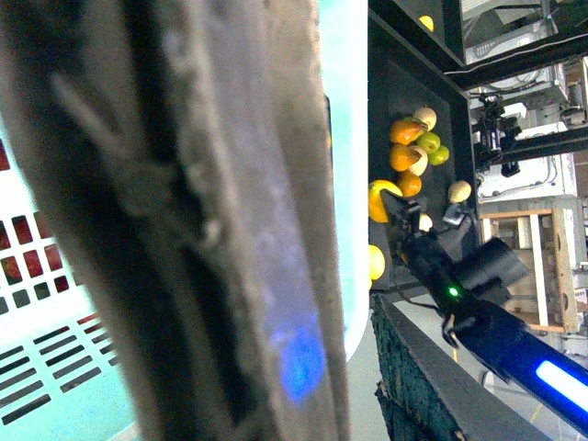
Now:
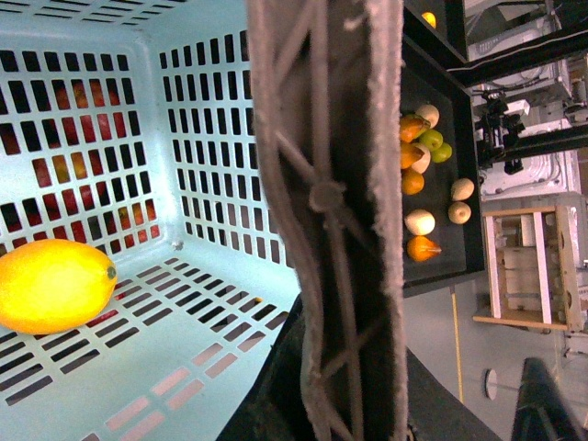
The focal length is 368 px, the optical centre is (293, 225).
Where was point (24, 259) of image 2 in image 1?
moved
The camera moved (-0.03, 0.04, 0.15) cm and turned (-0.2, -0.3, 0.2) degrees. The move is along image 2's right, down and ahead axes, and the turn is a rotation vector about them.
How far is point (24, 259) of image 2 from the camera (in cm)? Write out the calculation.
Same point in image 1: it moved, so can't triangulate
Depth by eye ~ 23.2 cm
